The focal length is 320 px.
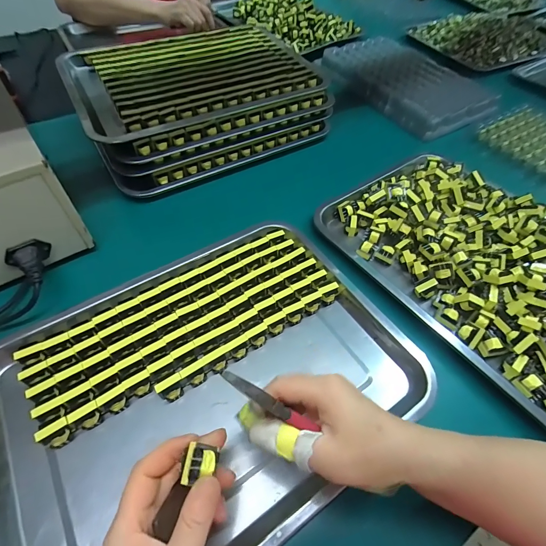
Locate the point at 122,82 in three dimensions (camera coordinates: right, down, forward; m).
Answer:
(-0.228, -0.288, 0.482)

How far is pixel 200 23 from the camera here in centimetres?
75.0

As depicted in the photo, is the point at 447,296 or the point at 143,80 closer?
the point at 447,296

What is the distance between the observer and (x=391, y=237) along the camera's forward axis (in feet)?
1.43

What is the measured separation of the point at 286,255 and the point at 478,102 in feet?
1.71

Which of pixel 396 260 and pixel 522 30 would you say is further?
pixel 522 30

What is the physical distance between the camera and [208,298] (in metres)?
0.36

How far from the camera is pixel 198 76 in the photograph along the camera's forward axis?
520 millimetres

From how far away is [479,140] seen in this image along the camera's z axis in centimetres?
58.3

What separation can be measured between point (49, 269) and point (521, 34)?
1.13 m

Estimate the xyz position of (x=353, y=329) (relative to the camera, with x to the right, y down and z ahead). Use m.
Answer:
(0.092, 0.065, 0.365)

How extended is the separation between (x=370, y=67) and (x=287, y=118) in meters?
0.33

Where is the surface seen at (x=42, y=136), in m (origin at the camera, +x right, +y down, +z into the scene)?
(-0.466, -0.276, 0.642)

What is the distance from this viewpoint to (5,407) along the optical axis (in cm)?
30.1

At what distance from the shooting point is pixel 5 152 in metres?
0.32

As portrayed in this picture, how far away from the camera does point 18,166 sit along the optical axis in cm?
30.7

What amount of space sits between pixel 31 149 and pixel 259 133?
0.33 metres

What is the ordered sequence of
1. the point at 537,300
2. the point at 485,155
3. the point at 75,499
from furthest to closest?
1. the point at 485,155
2. the point at 537,300
3. the point at 75,499

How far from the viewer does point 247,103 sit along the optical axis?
0.49 metres

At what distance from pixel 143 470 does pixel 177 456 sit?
22 mm

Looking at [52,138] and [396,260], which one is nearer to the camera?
[396,260]

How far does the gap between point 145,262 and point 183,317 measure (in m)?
0.39

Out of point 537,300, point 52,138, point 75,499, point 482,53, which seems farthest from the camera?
point 482,53
